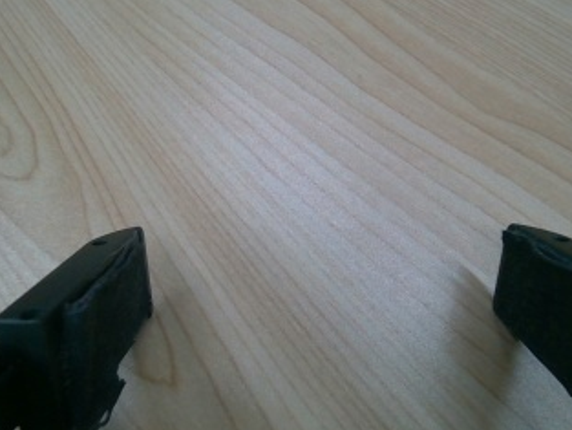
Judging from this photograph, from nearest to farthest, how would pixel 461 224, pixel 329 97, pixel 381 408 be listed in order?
1. pixel 381 408
2. pixel 461 224
3. pixel 329 97

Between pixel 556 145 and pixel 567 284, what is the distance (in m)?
0.074

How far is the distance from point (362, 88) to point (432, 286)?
70 mm

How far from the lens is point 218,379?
9.0cm

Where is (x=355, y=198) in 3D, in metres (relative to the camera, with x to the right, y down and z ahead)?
(0.020, -0.005, 0.113)

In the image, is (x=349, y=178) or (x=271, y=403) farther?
(x=349, y=178)

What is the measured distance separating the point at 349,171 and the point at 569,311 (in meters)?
0.065

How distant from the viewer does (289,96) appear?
0.132 metres

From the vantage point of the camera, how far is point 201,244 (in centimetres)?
10.6

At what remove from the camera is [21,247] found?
0.347 ft

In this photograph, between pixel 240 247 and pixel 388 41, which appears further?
pixel 388 41

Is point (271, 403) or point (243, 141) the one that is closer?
point (271, 403)

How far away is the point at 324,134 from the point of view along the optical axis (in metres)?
0.124

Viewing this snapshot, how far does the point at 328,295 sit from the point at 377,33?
0.336 ft

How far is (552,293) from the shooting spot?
2.78 inches

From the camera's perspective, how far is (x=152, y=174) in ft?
0.384

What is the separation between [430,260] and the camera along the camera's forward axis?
0.104 meters

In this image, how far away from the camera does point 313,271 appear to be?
0.336ft

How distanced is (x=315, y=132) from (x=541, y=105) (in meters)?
0.076

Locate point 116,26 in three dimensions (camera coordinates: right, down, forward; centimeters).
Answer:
(-6.4, -7.1, 14.9)

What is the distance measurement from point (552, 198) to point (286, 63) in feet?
0.310

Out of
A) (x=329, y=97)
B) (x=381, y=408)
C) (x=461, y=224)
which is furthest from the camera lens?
(x=329, y=97)

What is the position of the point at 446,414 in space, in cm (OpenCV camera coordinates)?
(3.5, 4.4, 8.7)
